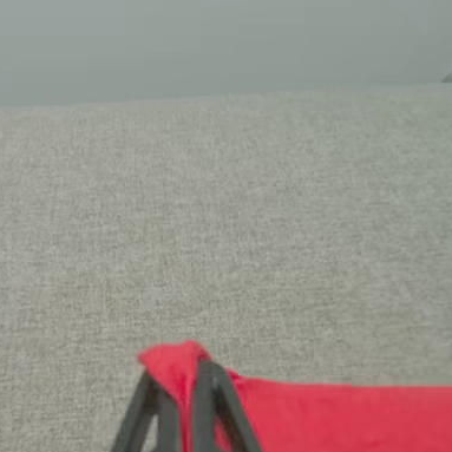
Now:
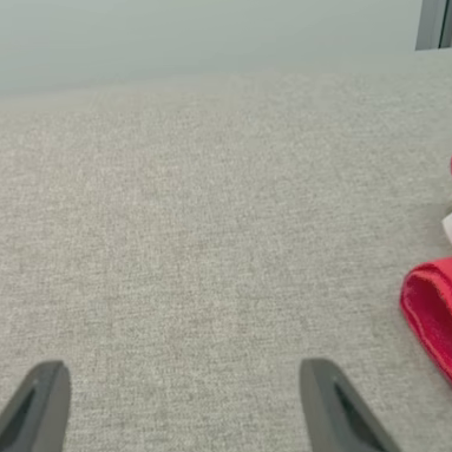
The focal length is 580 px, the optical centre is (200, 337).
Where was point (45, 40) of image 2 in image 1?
out of view
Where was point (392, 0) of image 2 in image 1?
out of view
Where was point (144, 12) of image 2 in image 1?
out of view
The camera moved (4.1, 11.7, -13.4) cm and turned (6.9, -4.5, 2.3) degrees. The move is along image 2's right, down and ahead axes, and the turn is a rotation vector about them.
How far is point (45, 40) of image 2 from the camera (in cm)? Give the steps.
In image 1: out of view, so can't triangulate
Estimated depth ≈ 66.2 cm
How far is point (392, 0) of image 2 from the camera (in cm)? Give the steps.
In image 1: out of view, so can't triangulate
Estimated depth ≈ 65.4 cm
